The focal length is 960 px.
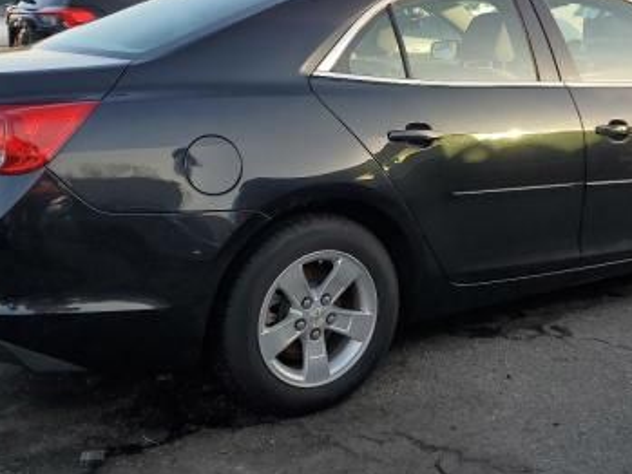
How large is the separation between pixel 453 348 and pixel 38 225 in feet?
6.12

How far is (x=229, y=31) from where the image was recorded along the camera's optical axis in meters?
3.33

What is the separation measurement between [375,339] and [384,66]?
3.33ft

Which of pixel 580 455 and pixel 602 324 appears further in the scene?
pixel 602 324

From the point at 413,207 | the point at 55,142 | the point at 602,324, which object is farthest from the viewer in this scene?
the point at 602,324

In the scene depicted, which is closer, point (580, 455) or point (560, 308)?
point (580, 455)

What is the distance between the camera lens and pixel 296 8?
11.4 feet

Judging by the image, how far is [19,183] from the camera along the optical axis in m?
2.92

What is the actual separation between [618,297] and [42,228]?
2.86 meters

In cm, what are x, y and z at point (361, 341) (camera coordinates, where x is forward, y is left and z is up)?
(348, -17, -38)

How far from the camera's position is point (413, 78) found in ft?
11.8

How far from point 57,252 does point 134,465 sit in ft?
2.43

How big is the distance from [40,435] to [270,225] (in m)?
1.07

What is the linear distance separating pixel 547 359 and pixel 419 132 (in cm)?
111

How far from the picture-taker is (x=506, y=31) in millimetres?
3907

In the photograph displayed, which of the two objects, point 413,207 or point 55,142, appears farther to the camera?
point 413,207

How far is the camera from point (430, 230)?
3.56 m

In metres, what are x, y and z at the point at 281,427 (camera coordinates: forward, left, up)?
(3.36, 0.12, -0.66)

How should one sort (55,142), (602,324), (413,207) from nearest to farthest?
(55,142)
(413,207)
(602,324)

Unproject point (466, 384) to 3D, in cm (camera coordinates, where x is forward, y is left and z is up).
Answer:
(366, -57, -56)

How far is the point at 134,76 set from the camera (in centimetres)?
310

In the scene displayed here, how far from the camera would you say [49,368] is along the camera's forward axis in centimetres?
309

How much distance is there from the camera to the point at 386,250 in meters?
3.58
